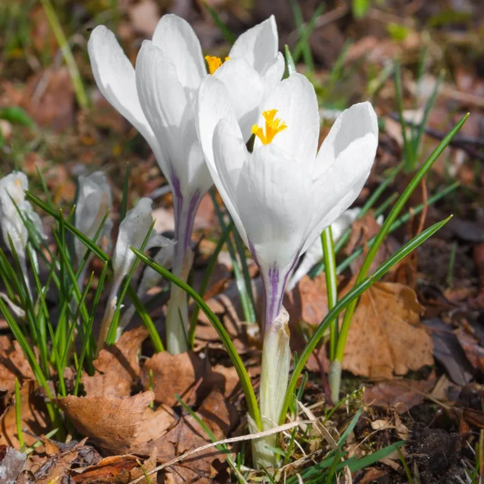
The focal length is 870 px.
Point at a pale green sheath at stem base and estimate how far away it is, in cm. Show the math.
Position in the image: (272, 387)
Edges: (263, 465), (282, 307)
Apparent size = sqrt((282 - 263)**2 + (465 - 307)**2) = 159 px
Real size ~ 5.0 cm
Depth = focal length * real size / apparent size = 870 * 5.0 / 159 = 27.4 cm
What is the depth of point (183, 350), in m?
0.316
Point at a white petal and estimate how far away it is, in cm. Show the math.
Position in the image: (344, 166)
Edges: (303, 250), (369, 104)
Apparent size = sqrt((369 - 303)**2 + (250 - 104)**2) = 160 px
Real size ~ 4.5 cm
Depth = focal length * real size / apparent size = 870 * 4.5 / 160 = 24.5 cm
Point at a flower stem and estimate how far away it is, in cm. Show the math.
Position in the image: (180, 273)
Edges: (175, 353), (178, 190)
Apparent size = sqrt((178 - 175)**2 + (353 - 190)**2) = 163 px
Real size ~ 5.6 cm
Depth = focal length * real size / apparent size = 870 * 5.6 / 163 = 29.9 cm
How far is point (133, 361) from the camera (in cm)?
31.1
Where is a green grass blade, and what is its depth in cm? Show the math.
Position in the image: (387, 230)
Edges: (336, 356), (468, 114)
Apparent size = sqrt((468 - 336)**2 + (356 - 114)**2) = 276 px
Real size ~ 9.0 cm
Depth = focal length * real size / apparent size = 870 * 9.0 / 276 = 28.4 cm
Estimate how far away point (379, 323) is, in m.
0.338
